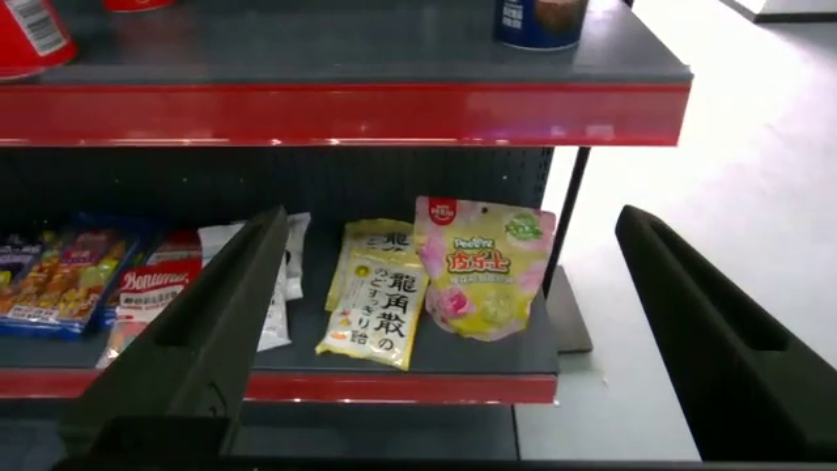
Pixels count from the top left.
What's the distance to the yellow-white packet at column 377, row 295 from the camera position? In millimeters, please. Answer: 641 millimeters
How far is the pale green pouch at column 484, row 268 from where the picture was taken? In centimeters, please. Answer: 54.7 centimeters
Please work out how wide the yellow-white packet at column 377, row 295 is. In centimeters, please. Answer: 11.4 centimeters
